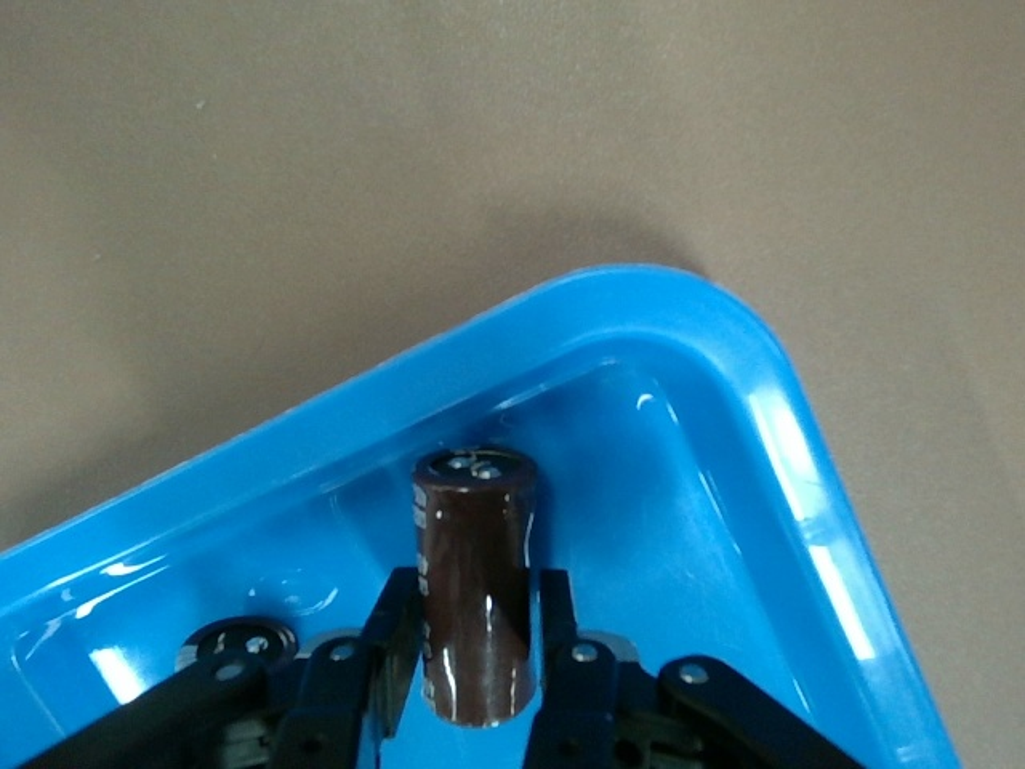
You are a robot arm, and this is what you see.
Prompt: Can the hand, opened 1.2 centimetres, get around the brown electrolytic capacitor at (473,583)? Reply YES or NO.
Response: NO

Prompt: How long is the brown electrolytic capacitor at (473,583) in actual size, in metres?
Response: I'd say 0.063 metres.

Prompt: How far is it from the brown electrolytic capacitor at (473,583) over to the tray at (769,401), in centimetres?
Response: It's about 7.4 centimetres.

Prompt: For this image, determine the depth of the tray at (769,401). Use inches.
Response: Somewhere near 4.8 inches.

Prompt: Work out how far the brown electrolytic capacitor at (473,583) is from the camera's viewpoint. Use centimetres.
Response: That's 13.8 centimetres.

